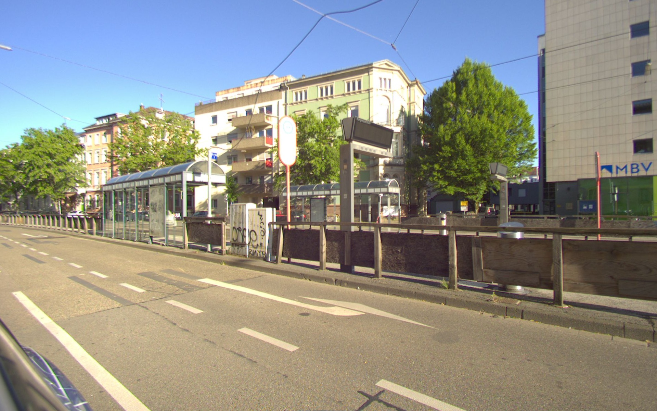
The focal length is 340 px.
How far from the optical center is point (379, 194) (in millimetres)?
20305

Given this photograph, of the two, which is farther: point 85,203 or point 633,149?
point 85,203

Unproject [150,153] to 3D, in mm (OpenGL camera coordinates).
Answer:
(-20807, 5952, -41054)

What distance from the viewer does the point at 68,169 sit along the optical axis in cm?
5341

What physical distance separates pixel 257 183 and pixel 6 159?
169ft

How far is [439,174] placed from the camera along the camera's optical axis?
29.2m

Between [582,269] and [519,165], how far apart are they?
104 feet

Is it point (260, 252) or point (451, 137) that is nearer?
point (260, 252)

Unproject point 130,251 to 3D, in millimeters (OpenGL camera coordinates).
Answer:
(-6884, -1637, -12183)

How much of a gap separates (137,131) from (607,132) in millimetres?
50812

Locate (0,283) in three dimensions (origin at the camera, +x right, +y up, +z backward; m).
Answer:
(-6.74, -1.60, -7.13)

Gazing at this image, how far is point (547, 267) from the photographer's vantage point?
4716mm

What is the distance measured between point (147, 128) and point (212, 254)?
42.7 m

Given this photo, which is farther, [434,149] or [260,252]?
[434,149]

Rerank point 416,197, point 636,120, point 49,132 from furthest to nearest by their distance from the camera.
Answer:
1. point 49,132
2. point 416,197
3. point 636,120

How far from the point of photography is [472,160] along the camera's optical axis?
28.5 meters

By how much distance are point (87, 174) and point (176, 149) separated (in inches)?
1151

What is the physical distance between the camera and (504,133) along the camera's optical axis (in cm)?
2869

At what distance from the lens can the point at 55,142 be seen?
54.5m

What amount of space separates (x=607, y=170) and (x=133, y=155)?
5179 cm

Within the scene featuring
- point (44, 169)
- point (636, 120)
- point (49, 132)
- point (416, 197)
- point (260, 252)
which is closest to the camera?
point (260, 252)

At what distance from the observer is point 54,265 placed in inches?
368

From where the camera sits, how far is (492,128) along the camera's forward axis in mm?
27696
